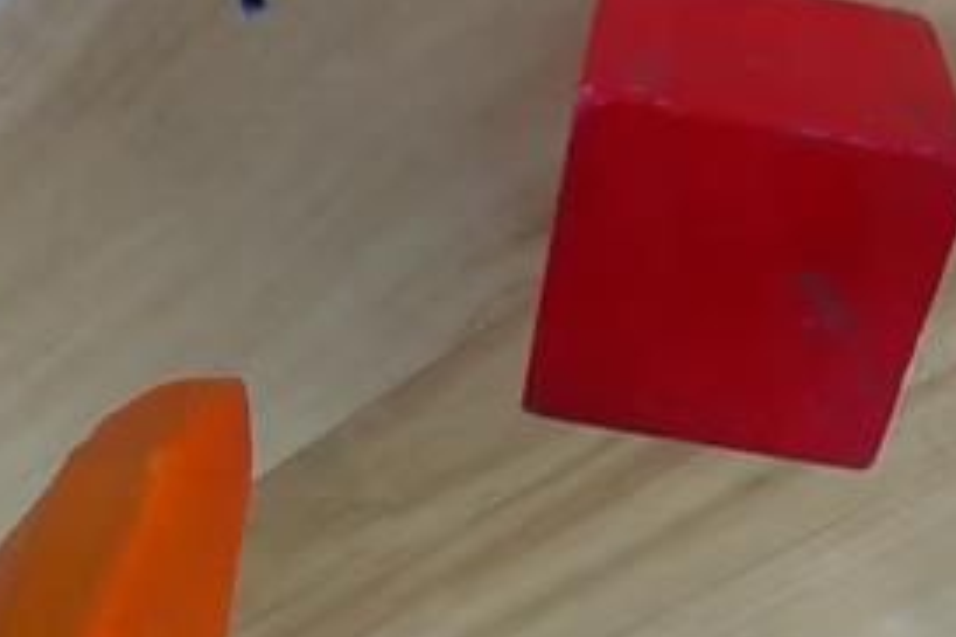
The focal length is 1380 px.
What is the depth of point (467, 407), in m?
0.205
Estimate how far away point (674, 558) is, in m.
0.217
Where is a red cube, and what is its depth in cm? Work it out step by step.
Location: (754, 208)
Endpoints: (560, 184), (949, 255)
Apparent size = √((949 - 560)² + (255 - 184)²) = 395 px
True size ≈ 3.9 cm
Distance = focal length · true size / apparent size = 1380 · 3.9 / 395 = 13.6 cm
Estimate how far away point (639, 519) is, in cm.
21.4
